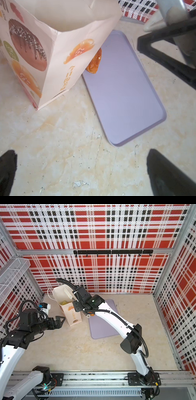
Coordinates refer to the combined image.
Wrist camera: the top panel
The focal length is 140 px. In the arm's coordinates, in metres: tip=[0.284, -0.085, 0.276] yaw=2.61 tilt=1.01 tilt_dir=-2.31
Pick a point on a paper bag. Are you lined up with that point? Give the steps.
Paper bag: at (32, 49)
Going straight down, the gripper lands at: (44, 160)
Error right in the picture ≈ -0.050 m
Error up in the picture ≈ 0.118 m
Picture right, in the arm's axes = (cos(yaw), sin(yaw)) = (cos(2.61), sin(2.61)) = (-0.862, 0.507)
Picture up, in the arm's axes = (-sin(yaw), cos(yaw)) = (-0.507, -0.862)
Move = error right × picture right + error up × picture up = -0.050 × (-0.862, 0.507) + 0.118 × (-0.507, -0.862) = (-0.017, -0.127) m
Target = tip + move = (0.284, -0.085) + (-0.017, -0.127) = (0.267, -0.212) m
Length of the move = √((-0.017)² + (-0.127)²) = 0.128 m
Lined up (within 0.02 m)? 0.128 ≥ 0.02, so no
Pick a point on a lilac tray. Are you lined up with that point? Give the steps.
Lilac tray: at (126, 95)
Going straight down, the gripper lands at: (44, 160)
Error right in the picture ≈ 0.253 m
Error up in the picture ≈ 0.183 m
Picture right, in the arm's axes = (cos(yaw), sin(yaw)) = (cos(2.61), sin(2.61)) = (-0.862, 0.507)
Picture up, in the arm's axes = (-sin(yaw), cos(yaw)) = (-0.507, -0.862)
Move = error right × picture right + error up × picture up = 0.253 × (-0.862, 0.507) + 0.183 × (-0.507, -0.862) = (-0.311, -0.029) m
Target = tip + move = (0.284, -0.085) + (-0.311, -0.029) = (-0.027, -0.114) m
Length of the move = √((-0.311)² + (-0.029)²) = 0.312 m
Lined up (within 0.02 m)? 0.312 ≥ 0.02, so no
